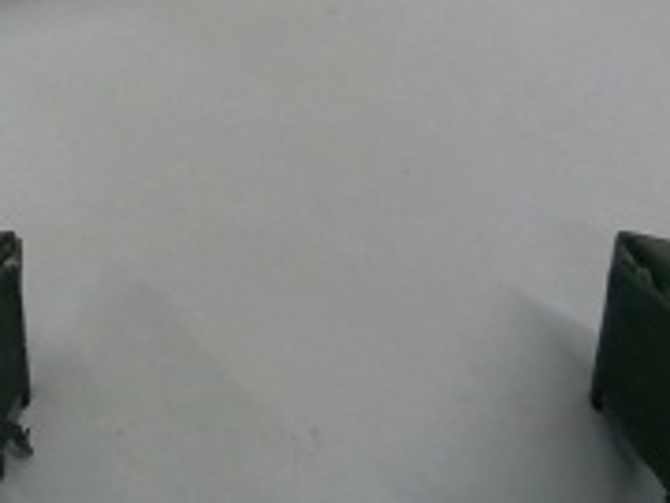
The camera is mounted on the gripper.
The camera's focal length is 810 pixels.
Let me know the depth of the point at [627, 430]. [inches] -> 3.8in
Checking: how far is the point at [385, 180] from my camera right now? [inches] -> 4.9in
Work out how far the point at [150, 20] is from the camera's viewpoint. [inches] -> 5.2in
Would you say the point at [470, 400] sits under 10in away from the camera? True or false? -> true
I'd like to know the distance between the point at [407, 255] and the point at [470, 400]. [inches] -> 0.9in
